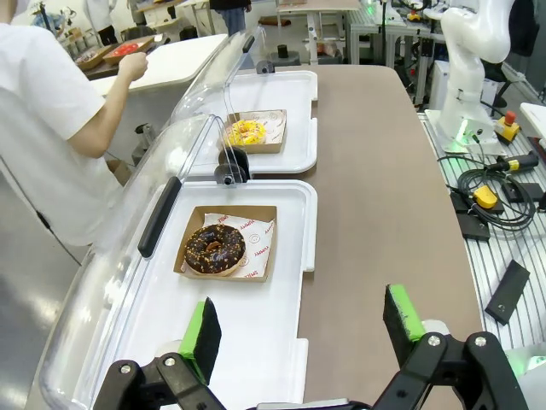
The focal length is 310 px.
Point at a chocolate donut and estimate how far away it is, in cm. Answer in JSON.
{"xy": [215, 248], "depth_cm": 45.3}
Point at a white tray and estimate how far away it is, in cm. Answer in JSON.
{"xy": [291, 91], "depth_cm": 81.3}
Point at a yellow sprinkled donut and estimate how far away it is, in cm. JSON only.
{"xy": [245, 132], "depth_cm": 65.3}
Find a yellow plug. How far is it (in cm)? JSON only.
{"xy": [484, 196], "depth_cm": 63.3}
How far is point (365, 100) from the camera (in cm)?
75.8
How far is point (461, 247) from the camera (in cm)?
43.5
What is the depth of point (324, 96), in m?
0.79
